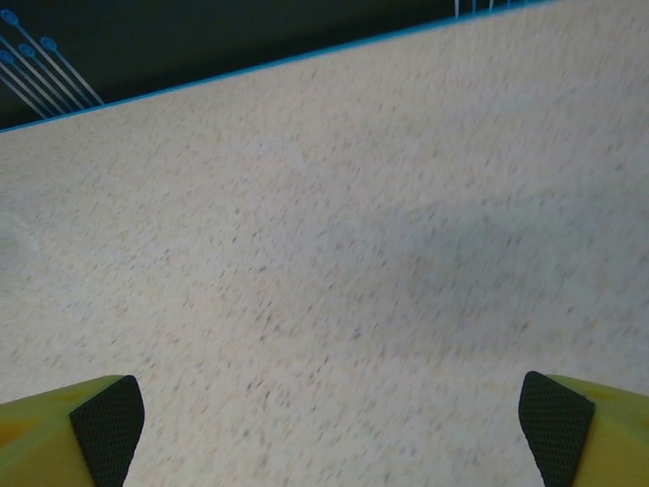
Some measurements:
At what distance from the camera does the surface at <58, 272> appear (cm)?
41.0
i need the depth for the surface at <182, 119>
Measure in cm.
48.6
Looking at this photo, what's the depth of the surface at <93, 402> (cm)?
7.6
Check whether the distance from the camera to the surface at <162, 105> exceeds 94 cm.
No
